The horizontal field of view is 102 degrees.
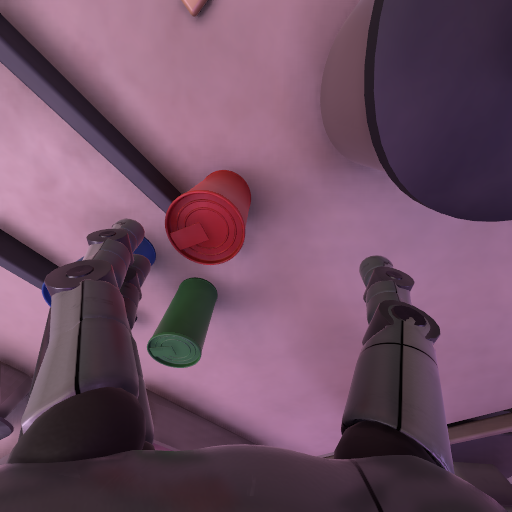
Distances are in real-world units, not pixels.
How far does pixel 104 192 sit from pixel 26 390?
46.0cm

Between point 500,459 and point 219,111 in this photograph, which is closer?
point 219,111

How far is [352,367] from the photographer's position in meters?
0.36

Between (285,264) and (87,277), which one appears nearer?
(87,277)

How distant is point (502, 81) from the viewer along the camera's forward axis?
0.07 m

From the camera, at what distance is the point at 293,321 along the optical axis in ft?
1.00

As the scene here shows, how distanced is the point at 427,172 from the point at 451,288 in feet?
0.89

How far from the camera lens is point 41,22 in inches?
6.01

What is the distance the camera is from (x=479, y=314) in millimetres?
288

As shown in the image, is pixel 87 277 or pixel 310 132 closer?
pixel 87 277

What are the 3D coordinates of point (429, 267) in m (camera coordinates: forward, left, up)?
(0.252, -0.213, -0.014)

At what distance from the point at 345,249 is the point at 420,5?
201 millimetres

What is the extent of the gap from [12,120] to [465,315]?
22.28 inches

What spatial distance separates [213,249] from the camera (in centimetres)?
14.8

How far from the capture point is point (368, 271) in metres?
0.12

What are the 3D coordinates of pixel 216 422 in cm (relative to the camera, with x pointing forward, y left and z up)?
(48.1, 9.3, -39.1)

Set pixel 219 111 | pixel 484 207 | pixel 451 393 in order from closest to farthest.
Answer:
pixel 484 207
pixel 219 111
pixel 451 393

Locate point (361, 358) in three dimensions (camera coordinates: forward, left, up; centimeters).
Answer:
(6.7, -3.4, -3.3)

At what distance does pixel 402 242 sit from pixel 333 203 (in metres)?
0.10

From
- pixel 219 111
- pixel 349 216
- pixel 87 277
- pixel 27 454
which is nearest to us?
pixel 27 454

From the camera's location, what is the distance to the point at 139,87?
0.559 feet

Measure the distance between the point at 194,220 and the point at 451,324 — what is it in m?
0.39

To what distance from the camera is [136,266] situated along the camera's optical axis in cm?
11.8
